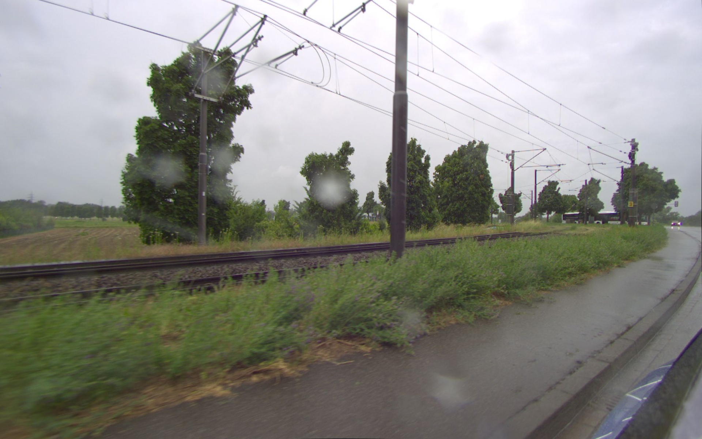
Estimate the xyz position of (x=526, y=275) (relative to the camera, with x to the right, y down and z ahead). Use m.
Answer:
(3.21, 1.04, 6.48)

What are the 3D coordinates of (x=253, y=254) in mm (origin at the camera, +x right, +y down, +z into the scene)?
(-2914, 1195, 11469)

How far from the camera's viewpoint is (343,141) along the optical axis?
24204 mm

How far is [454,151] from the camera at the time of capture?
4070 cm

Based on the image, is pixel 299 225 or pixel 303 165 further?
pixel 299 225

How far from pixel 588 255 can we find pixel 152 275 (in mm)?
9526

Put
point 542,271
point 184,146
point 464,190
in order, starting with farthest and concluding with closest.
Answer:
point 464,190, point 184,146, point 542,271

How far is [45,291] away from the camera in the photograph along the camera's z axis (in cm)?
625

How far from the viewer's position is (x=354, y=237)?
17.8 m

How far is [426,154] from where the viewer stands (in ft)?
102

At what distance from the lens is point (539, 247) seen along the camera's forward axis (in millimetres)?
8680

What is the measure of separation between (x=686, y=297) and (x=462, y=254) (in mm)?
4202

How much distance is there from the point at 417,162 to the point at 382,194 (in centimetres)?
420

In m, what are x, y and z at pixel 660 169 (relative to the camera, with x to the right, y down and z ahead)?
(36.37, -5.14, 41.95)

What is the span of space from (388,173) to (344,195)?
6623 mm

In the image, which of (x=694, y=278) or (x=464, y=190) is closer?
(x=694, y=278)

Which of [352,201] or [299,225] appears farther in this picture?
[299,225]

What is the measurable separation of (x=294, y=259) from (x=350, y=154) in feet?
49.1

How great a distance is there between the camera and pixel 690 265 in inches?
415

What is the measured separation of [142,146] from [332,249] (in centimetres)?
900

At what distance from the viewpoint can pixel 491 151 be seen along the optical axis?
130 feet

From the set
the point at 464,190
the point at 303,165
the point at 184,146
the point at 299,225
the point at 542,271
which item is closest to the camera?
the point at 542,271

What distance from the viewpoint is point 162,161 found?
15.2 m
